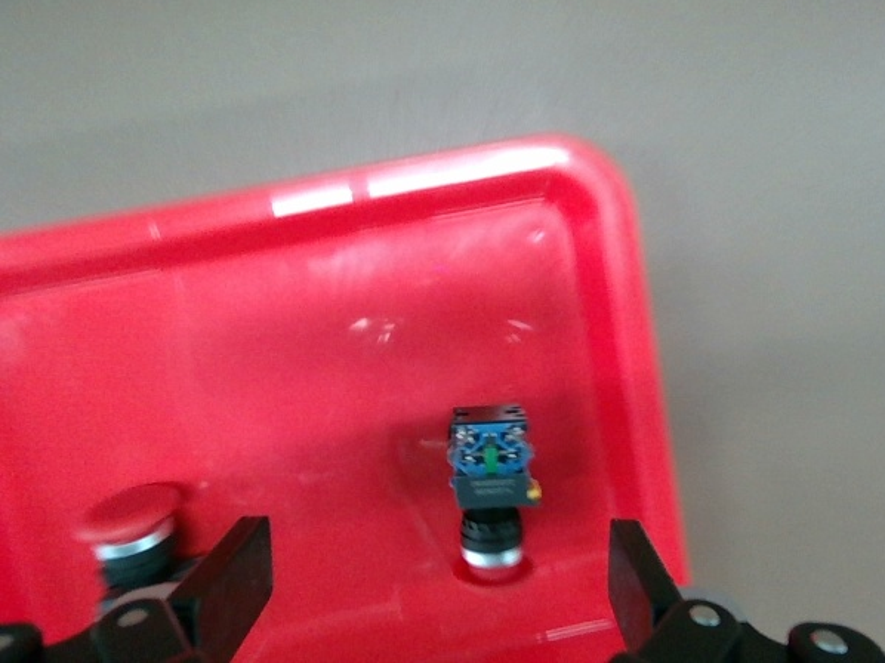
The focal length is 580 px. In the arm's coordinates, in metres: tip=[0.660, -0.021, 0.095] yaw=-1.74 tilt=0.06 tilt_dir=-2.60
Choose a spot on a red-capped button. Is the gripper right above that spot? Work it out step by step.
Red-capped button: at (133, 523)
Spot straight below the gripper: (446, 425)
Gap right in the picture ≈ -0.133 m
Gap up in the picture ≈ -0.034 m
Picture right, in the arm's axes = (cos(yaw), sin(yaw)) = (cos(-1.74), sin(-1.74)) = (-0.168, -0.986)
Picture up, in the arm's axes = (-sin(yaw), cos(yaw)) = (0.986, -0.168)
Move = gap right × picture right + gap up × picture up = -0.133 × (-0.168, -0.986) + (-0.034) × (0.986, -0.168) = (-0.011, 0.137) m
New position = tip + move = (0.660, -0.021) + (-0.011, 0.137) = (0.649, 0.116) m
Length of the move = √((-0.011)² + 0.137²) = 0.137 m
Lined up (within 0.02 m)? 0.137 ≥ 0.02, so no
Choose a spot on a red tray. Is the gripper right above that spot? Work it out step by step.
Red tray: at (443, 175)
Spot straight below the gripper: (446, 425)
Gap right in the picture ≈ 0.002 m
Gap up in the picture ≈ 0.109 m
Picture right, in the arm's axes = (cos(yaw), sin(yaw)) = (cos(-1.74), sin(-1.74)) = (-0.168, -0.986)
Picture up, in the arm's axes = (-sin(yaw), cos(yaw)) = (0.986, -0.168)
Move = gap right × picture right + gap up × picture up = 0.002 × (-0.168, -0.986) + 0.109 × (0.986, -0.168) = (0.107, -0.020) m
New position = tip + move = (0.660, -0.021) + (0.107, -0.020) = (0.767, -0.041) m
Length of the move = √(0.107² + (-0.020)²) = 0.109 m
Lined up (within 0.02 m)? 0.109 ≥ 0.02, so no
